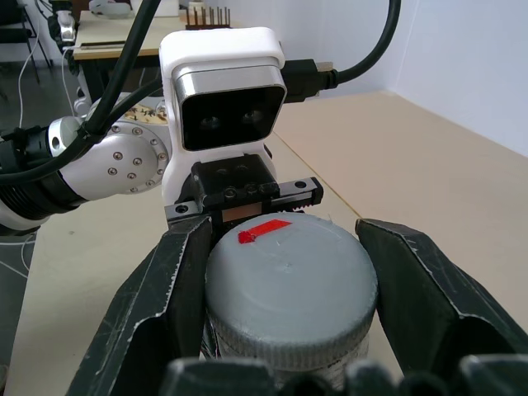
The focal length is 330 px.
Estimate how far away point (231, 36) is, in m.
0.12
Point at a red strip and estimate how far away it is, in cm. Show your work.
Location: (246, 237)
Edge pixels: (239, 239), (287, 221)
Apparent span = √((287 − 239)² + (239 − 221)²) = 51 px
Physical span ≈ 1.6 cm
Distance = focal length × physical span ÷ apparent span = 330 × 1.6 ÷ 51 = 10.4 cm
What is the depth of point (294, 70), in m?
0.13
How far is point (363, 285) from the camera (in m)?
0.08
